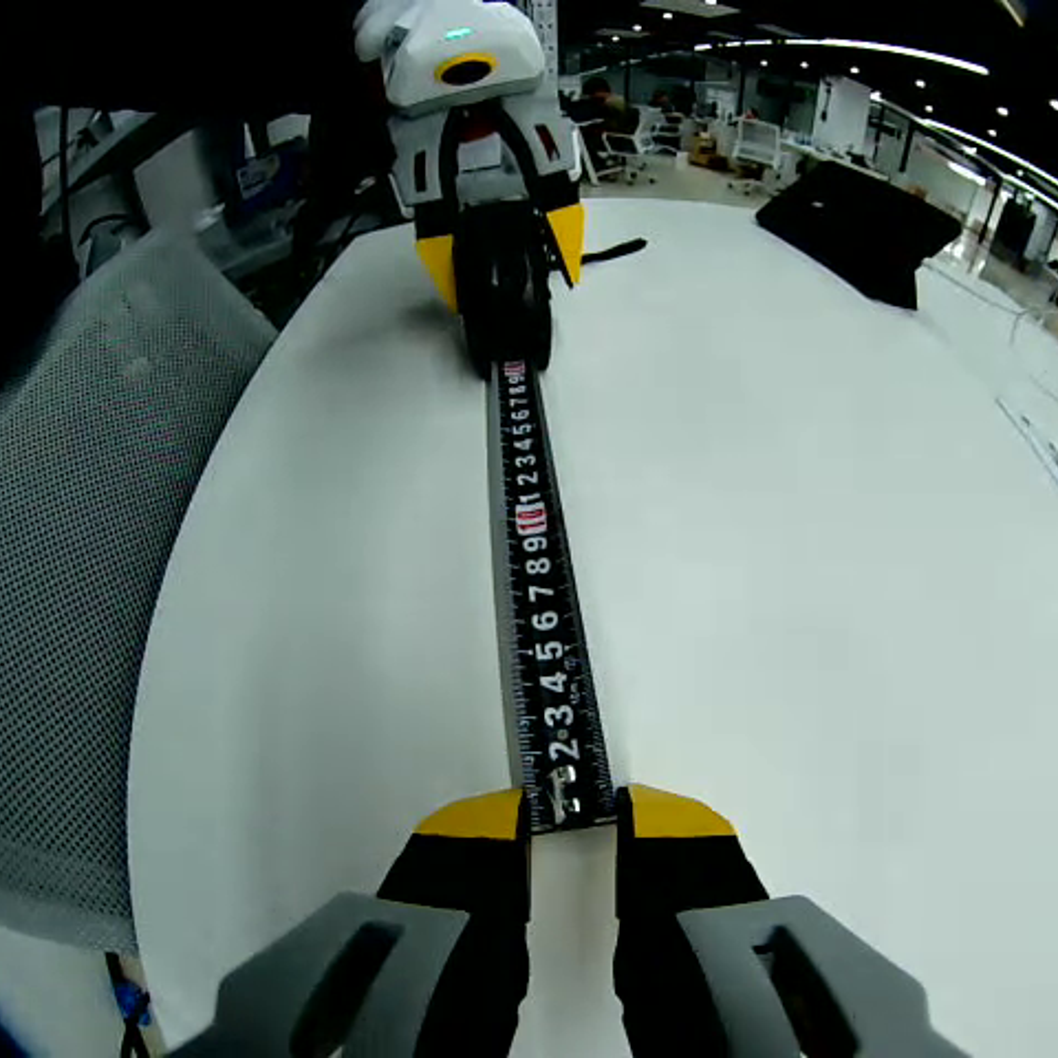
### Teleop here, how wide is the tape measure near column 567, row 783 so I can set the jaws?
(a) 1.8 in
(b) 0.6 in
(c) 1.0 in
(c) 1.0 in

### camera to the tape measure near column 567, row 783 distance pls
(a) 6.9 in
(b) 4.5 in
(b) 4.5 in

